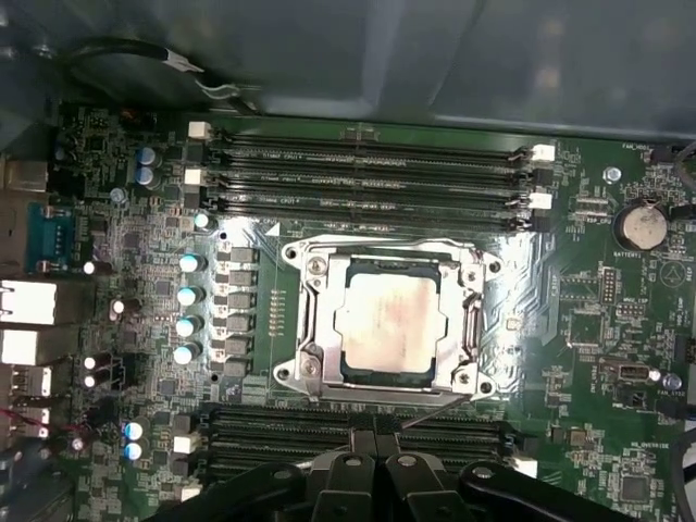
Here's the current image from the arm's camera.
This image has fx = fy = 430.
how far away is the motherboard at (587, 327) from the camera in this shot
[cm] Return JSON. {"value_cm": 20}
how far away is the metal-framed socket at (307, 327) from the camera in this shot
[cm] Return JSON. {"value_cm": 20}
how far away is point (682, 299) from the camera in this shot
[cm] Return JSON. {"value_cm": 20}
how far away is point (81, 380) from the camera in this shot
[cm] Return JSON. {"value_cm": 20}
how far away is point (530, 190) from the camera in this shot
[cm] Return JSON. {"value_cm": 19}
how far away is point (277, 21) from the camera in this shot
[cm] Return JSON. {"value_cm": 13}
